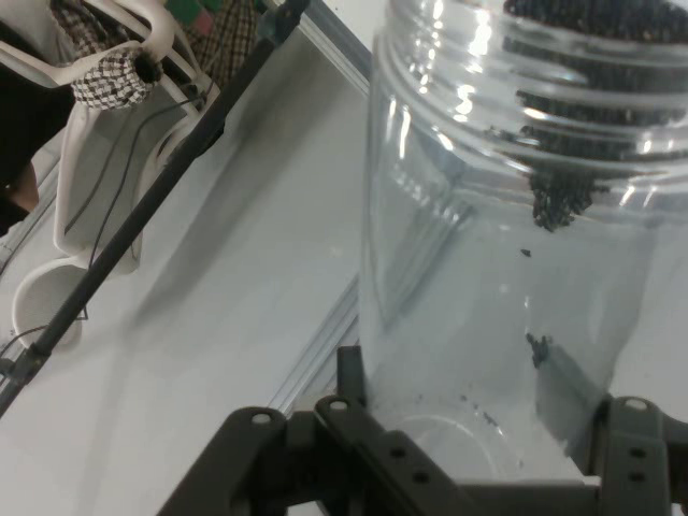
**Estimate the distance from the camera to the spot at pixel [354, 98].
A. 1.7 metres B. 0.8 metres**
A

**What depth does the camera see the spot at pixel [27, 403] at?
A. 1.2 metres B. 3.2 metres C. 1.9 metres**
C

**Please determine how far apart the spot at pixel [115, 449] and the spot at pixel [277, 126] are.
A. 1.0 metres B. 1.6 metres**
A

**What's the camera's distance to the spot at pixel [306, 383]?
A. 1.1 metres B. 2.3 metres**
A

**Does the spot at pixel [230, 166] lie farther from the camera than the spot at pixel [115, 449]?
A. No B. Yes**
B

